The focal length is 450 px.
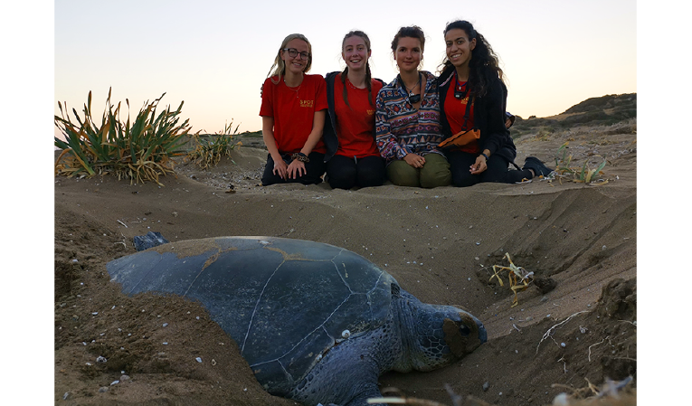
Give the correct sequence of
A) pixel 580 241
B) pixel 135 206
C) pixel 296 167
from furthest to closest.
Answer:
pixel 296 167 → pixel 135 206 → pixel 580 241

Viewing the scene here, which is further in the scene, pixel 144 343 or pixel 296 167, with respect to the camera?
pixel 296 167

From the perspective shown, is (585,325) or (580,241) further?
(580,241)

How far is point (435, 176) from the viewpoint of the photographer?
4126mm

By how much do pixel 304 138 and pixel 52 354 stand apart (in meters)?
3.52

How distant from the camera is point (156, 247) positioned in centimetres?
230

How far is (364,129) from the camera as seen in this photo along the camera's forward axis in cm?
452

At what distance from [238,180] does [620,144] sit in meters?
5.63

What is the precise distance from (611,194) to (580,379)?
209 cm

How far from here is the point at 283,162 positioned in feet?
14.9

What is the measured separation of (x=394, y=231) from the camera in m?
3.32

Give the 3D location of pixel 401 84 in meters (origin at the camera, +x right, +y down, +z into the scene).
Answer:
(0.51, -1.10, 4.21)

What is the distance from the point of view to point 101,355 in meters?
1.66

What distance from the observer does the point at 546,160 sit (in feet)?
20.8

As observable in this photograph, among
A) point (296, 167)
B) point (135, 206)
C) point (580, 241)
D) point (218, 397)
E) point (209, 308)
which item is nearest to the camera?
point (218, 397)

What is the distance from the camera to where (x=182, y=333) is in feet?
5.80

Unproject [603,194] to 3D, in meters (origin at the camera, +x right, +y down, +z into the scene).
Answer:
(1.79, -0.06, 3.14)

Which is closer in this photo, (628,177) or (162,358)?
(162,358)

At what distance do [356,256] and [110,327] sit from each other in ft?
3.54

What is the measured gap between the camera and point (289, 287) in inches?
73.1

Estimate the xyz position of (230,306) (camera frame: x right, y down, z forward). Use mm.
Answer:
(-469, 421, 1831)

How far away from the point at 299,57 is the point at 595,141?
549 centimetres

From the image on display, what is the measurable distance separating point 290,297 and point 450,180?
2750mm
